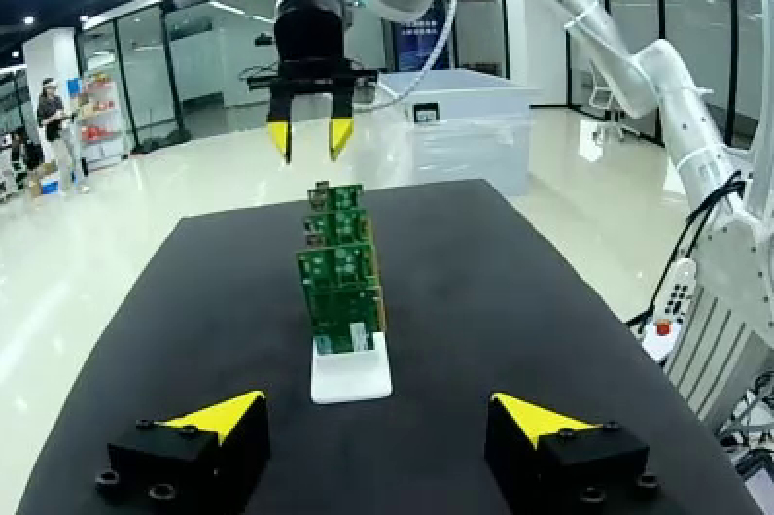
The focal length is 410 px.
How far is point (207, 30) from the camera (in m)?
4.805
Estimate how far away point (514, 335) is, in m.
0.447
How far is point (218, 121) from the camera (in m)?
5.212
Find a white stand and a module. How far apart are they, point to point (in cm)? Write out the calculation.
White stand: pixel (356, 376), depth ≈ 40.1 cm
Module: pixel (339, 274), depth ≈ 35.1 cm
Difference in the image plane ≈ 10.7 cm
Depth difference = 40.1 - 35.1 = 5.0 cm
Distance = sqrt(difference in the image plane^2 + depth difference^2) = sqrt(10.7^2 + 5.0^2) = 11.8 cm
